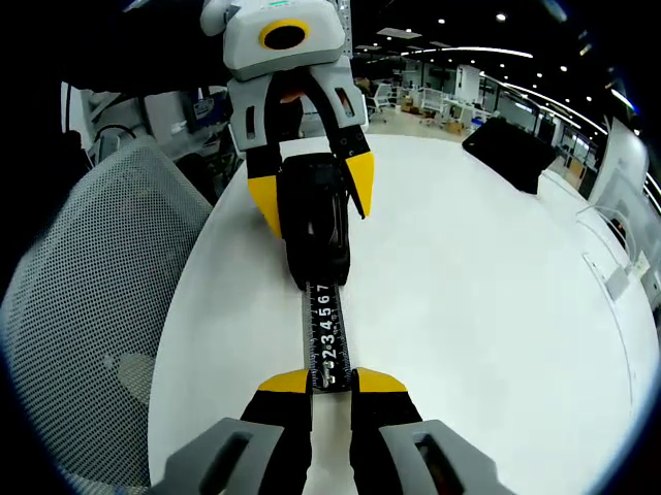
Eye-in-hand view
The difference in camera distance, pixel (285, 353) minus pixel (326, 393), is 22 mm.
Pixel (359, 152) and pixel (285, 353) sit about 147 mm from each other.
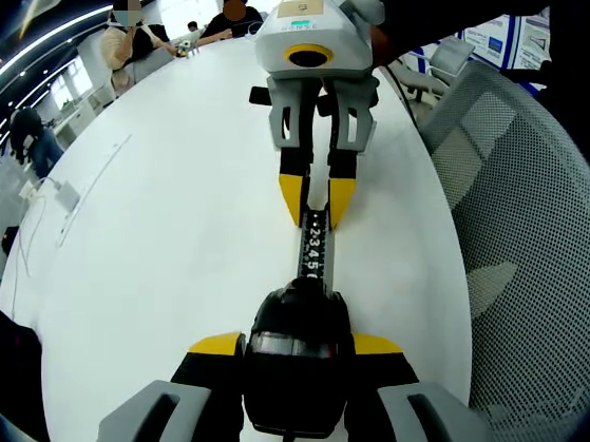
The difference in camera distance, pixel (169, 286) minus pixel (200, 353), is 103 mm.
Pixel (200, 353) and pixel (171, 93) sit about 708 mm from each other.
